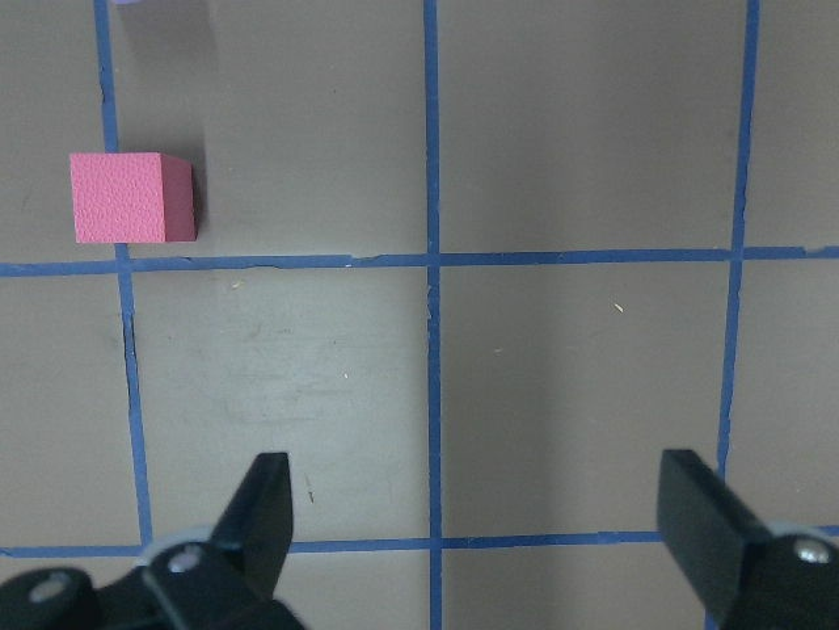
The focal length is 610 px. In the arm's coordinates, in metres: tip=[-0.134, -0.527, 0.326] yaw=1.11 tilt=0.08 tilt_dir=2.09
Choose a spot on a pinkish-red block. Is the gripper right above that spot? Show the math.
Pinkish-red block: at (133, 198)
Spot straight below the gripper: (435, 305)
Error right in the picture ≈ -0.202 m
Error up in the picture ≈ 0.083 m
Picture right, in the arm's axes = (cos(yaw), sin(yaw)) = (cos(1.11), sin(1.11)) = (0.445, 0.896)
Picture up, in the arm's axes = (-sin(yaw), cos(yaw)) = (-0.896, 0.445)
Move = error right · picture right + error up · picture up = -0.202 · (0.445, 0.896) + 0.083 · (-0.896, 0.445) = (-0.164, -0.144) m
New position = tip + move = (-0.134, -0.527) + (-0.164, -0.144) = (-0.298, -0.671) m
Distance to move = √((-0.164)² + (-0.144)²) = 0.218 m
Lined up (within 0.02 m)? 0.218 ≥ 0.02, so no
